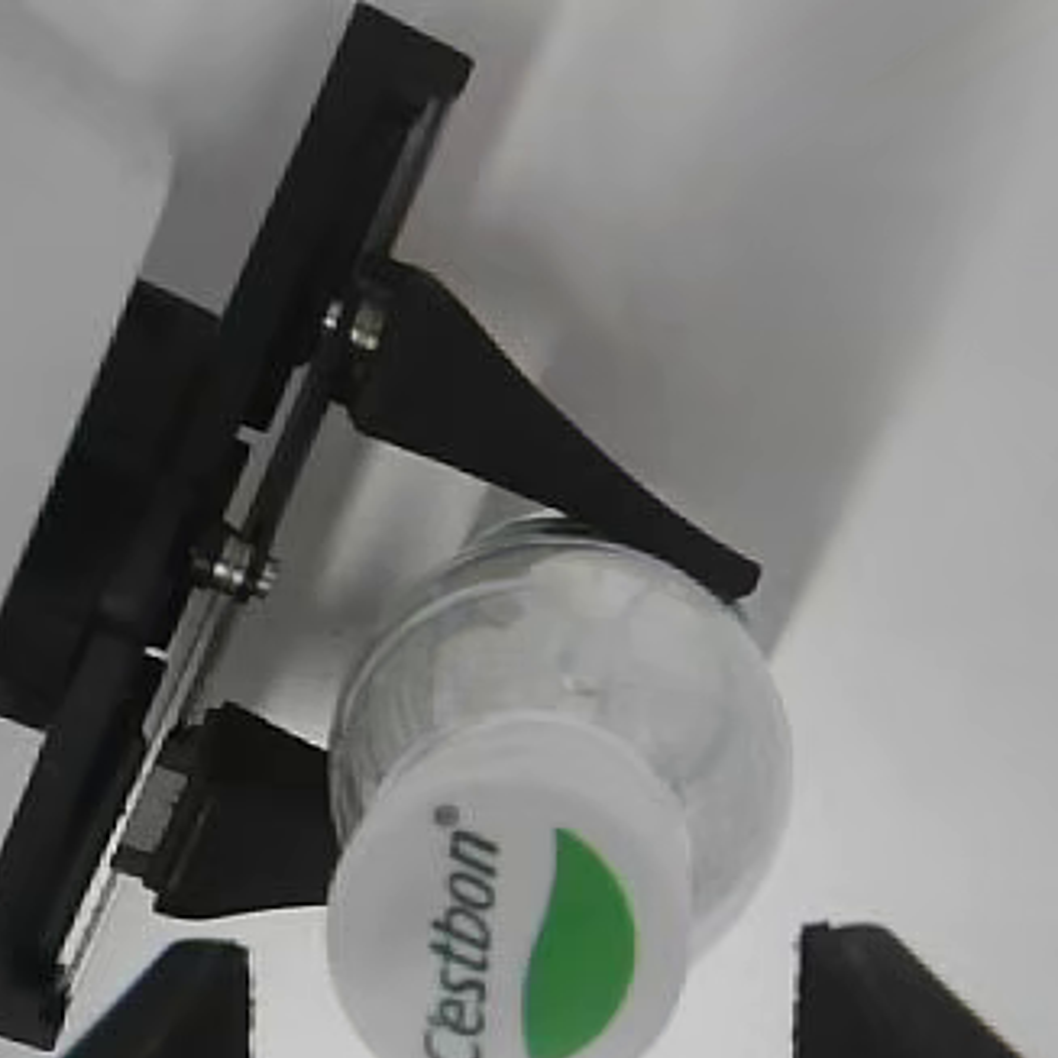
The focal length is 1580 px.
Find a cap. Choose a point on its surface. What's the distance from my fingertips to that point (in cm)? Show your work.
Where the fingertips would meet: pixel (522, 1050), depth ~ 12.1 cm
Cap: pixel (512, 875), depth ~ 12.8 cm
Ahead = object depth - fingertip depth = 12.8 - 12.1 = 0.7 cm
Right of the fingertips ~ -0.1 cm
Down from the fingertips ~ -1.3 cm
Total distance = sqrt(ahead**2 + right**2 + down**2) = sqrt(0.7**2 + (-0.1)**2 + (-1.3)**2) = 1.5 cm
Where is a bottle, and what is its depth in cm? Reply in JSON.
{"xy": [519, 778], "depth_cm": 12.7}
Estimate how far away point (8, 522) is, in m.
0.153
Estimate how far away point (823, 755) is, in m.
0.302
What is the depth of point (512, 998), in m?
0.130
